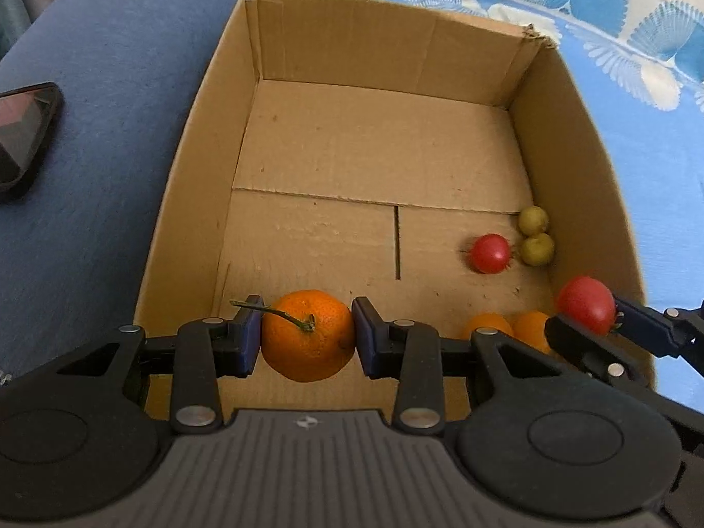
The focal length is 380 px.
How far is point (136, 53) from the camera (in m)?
0.234
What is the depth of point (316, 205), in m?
0.299
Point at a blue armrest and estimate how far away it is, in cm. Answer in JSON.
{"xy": [90, 127], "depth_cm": 19.7}
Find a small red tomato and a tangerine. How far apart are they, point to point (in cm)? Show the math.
Small red tomato: at (489, 254), depth ≈ 25.7 cm
Tangerine: at (306, 335), depth ≈ 12.5 cm
Gap in the image plane ≈ 13.3 cm
Depth gap = 25.7 − 12.5 = 13.2 cm
Distance = √(gap in the image plane² + depth gap²) = √(13.3² + 13.2²) = 18.7 cm
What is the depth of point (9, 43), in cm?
49.3
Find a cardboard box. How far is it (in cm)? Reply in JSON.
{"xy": [372, 35], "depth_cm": 30.5}
